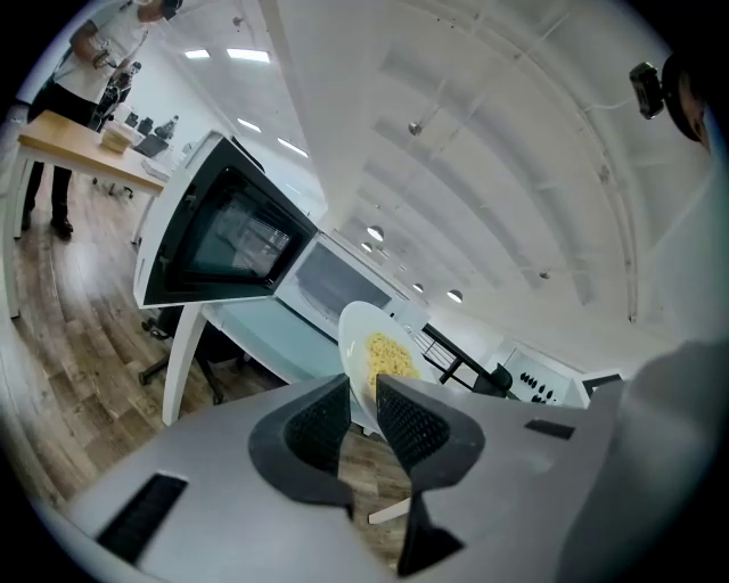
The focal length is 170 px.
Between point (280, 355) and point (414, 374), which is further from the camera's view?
point (280, 355)

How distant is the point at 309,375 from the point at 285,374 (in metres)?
0.054

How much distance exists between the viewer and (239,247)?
0.913ft

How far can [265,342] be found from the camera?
318mm

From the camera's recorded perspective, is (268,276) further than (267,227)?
Yes

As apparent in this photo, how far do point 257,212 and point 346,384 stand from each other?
301 mm

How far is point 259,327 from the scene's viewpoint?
1.118ft

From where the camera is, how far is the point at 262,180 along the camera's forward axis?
206 millimetres

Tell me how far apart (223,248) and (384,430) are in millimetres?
339

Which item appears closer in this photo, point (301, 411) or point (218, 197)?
point (301, 411)

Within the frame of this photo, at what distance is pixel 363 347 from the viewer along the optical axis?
0.457 ft

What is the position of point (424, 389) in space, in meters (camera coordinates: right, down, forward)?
(0.032, 0.053, 0.082)

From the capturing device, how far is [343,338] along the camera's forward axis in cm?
12.8

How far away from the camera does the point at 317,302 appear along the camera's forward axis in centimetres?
56.4

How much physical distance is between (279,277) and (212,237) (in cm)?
25.8

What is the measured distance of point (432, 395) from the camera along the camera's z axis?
75mm

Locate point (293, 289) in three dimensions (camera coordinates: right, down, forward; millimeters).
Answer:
(-226, -4, 524)
